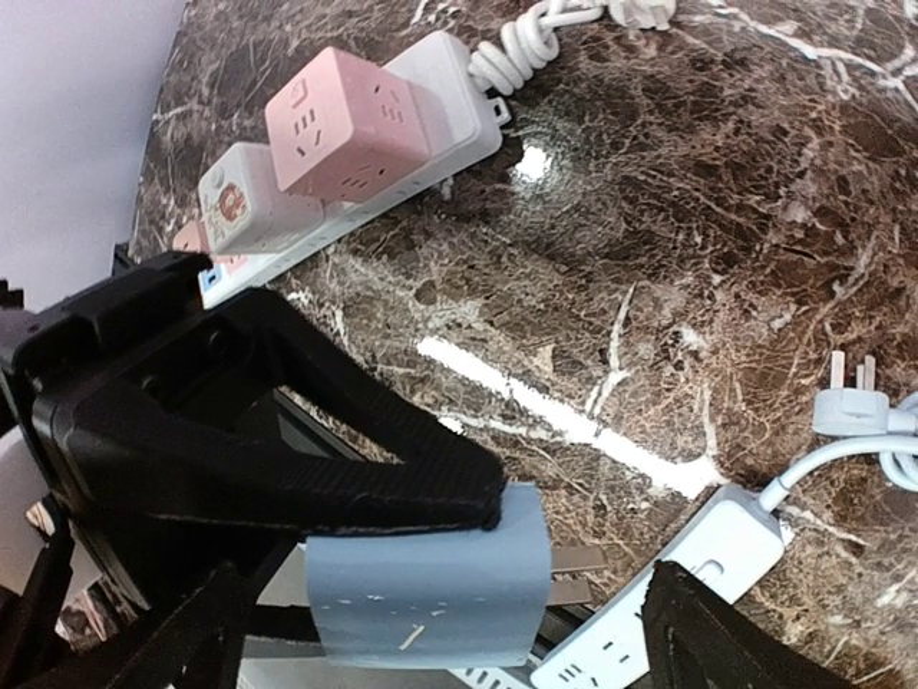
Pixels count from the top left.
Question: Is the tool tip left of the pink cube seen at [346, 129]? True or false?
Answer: false

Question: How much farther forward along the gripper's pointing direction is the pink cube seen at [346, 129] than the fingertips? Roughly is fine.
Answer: about 165 mm

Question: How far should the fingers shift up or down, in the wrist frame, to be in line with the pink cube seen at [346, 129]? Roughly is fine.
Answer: up: 87 mm

